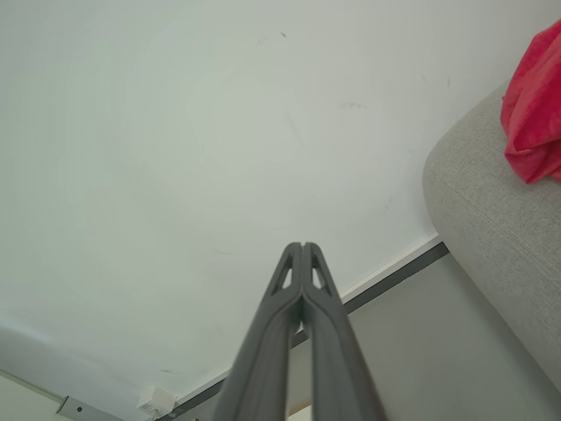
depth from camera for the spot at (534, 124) Roughly 19.0 centimeters.
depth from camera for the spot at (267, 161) Roughly 55.4 centimeters.
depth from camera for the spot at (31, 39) Roughly 47.0 centimeters.
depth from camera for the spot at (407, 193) Roughly 57.6 centimeters.
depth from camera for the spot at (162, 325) Roughly 76.5 centimeters.
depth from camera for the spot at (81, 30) Roughly 46.3 centimeters.
